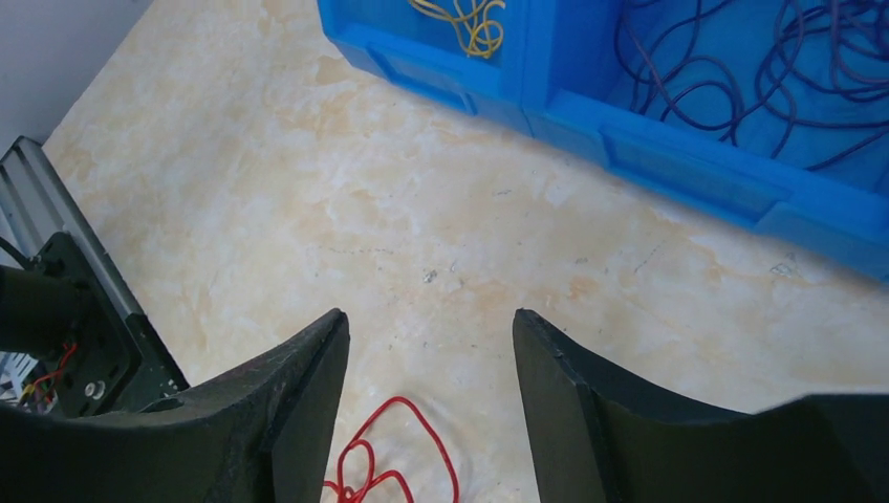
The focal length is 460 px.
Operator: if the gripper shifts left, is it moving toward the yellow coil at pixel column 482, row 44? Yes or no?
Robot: no
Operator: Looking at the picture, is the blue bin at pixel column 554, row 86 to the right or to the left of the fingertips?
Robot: right
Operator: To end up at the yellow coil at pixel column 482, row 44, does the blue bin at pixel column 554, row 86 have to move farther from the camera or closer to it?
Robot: farther
